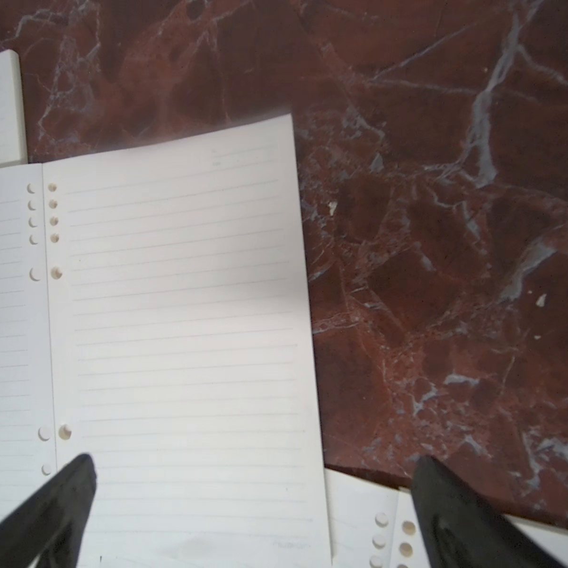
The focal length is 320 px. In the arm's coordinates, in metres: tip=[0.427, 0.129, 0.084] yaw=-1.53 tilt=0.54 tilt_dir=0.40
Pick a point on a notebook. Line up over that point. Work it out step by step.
Notebook: pixel (81, 300)
Where the gripper would land: (283, 396)
Error right in the picture ≈ -0.120 m
Error up in the picture ≈ 0.046 m
Picture right, in the arm's axes = (cos(yaw), sin(yaw)) = (cos(-1.53), sin(-1.53)) = (0.041, -0.999)
Picture up, in the arm's axes = (-sin(yaw), cos(yaw)) = (0.999, 0.041)
Move = error right * picture right + error up * picture up = -0.120 * (0.041, -0.999) + 0.046 * (0.999, 0.041) = (0.041, 0.122) m
New position = tip + move = (0.427, 0.129) + (0.041, 0.122) = (0.468, 0.251) m
Length of the move = sqrt(0.041^2 + 0.122^2) = 0.129 m
Lined up before moving (within 0.02 m)? 0.129 >= 0.02, so no
